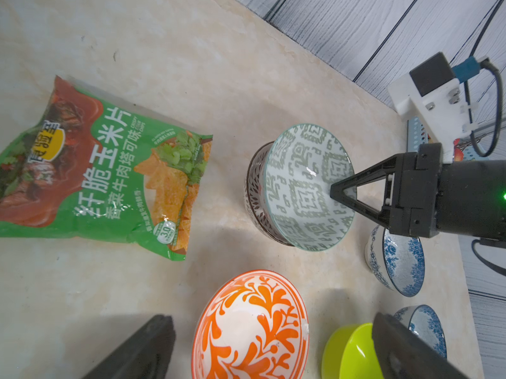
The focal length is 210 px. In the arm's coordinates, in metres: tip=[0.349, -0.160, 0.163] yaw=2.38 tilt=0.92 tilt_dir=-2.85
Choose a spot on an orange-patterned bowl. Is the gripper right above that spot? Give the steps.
Orange-patterned bowl: at (253, 328)
Going straight down, the gripper lands at: (185, 288)
Error right in the picture ≈ 0.071 m
Error up in the picture ≈ -0.038 m
Picture right, in the arm's axes = (cos(yaw), sin(yaw)) = (cos(2.38), sin(2.38)) = (-0.724, 0.690)
Picture up, in the arm's axes = (-sin(yaw), cos(yaw)) = (-0.690, -0.724)
Move = error right · picture right + error up · picture up = 0.071 · (-0.724, 0.690) + (-0.038) · (-0.690, -0.724) = (-0.025, 0.077) m
Target = tip + move = (0.349, -0.160) + (-0.025, 0.077) = (0.324, -0.083) m
Length of the move = √((-0.025)² + 0.077²) = 0.081 m
Lined up (within 0.02 m)? 0.081 ≥ 0.02, so no
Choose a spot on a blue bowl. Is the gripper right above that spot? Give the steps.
Blue bowl: at (393, 252)
Going straight down, the gripper lands at: (185, 288)
Error right in the picture ≈ 0.344 m
Error up in the picture ≈ 0.041 m
Picture right, in the arm's axes = (cos(yaw), sin(yaw)) = (cos(2.38), sin(2.38)) = (-0.724, 0.690)
Picture up, in the arm's axes = (-sin(yaw), cos(yaw)) = (-0.690, -0.724)
Move = error right · picture right + error up · picture up = 0.344 · (-0.724, 0.690) + 0.041 · (-0.690, -0.724) = (-0.277, 0.208) m
Target = tip + move = (0.349, -0.160) + (-0.277, 0.208) = (0.072, 0.048) m
Length of the move = √((-0.277)² + 0.208²) = 0.346 m
Lined up (within 0.02 m)? 0.346 ≥ 0.02, so no
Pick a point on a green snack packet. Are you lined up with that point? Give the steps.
Green snack packet: at (98, 175)
Going straight down, the gripper lands at: (185, 288)
Error right in the picture ≈ -0.082 m
Error up in the picture ≈ 0.083 m
Picture right, in the arm's axes = (cos(yaw), sin(yaw)) = (cos(2.38), sin(2.38)) = (-0.724, 0.690)
Picture up, in the arm's axes = (-sin(yaw), cos(yaw)) = (-0.690, -0.724)
Move = error right · picture right + error up · picture up = -0.082 · (-0.724, 0.690) + 0.083 · (-0.690, -0.724) = (0.002, -0.117) m
Target = tip + move = (0.349, -0.160) + (0.002, -0.117) = (0.351, -0.277) m
Length of the move = √(0.002² + (-0.117)²) = 0.117 m
Lined up (within 0.02 m)? 0.117 ≥ 0.02, so no
